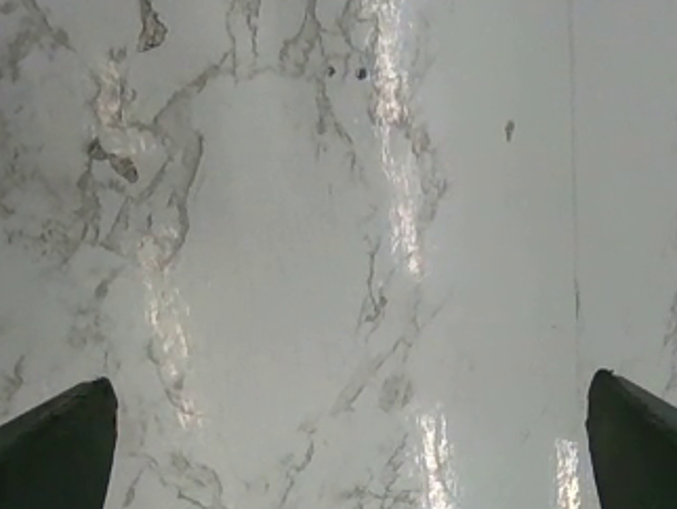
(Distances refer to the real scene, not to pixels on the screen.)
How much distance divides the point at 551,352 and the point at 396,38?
12.7 cm

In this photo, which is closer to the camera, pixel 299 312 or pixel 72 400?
pixel 72 400

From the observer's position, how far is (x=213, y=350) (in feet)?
0.69

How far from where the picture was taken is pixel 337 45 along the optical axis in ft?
0.69

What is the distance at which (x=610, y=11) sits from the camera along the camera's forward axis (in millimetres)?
258

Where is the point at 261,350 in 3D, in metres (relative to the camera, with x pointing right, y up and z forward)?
(-0.020, -0.026, 0.219)

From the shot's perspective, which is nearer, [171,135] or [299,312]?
[171,135]

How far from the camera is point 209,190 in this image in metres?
0.20

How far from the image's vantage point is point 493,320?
0.26m

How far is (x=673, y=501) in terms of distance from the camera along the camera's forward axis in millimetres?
106

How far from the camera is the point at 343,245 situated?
0.23 m

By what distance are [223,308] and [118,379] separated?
0.03m

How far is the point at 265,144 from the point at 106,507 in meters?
0.10

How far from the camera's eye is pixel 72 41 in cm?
17.4

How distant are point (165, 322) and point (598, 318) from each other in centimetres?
16.4

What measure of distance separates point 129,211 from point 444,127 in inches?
3.65

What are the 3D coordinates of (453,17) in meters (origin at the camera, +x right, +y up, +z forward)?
(0.031, 0.064, 0.225)

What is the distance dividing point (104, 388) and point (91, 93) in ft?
0.23

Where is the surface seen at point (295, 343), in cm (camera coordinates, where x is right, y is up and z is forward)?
(-1.2, -2.5, 22.5)

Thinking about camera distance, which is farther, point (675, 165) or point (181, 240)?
point (675, 165)

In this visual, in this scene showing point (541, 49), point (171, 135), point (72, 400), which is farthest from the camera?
point (541, 49)

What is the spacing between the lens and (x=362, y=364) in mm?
240

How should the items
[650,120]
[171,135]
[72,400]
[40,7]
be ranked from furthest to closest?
[650,120] → [171,135] → [40,7] → [72,400]
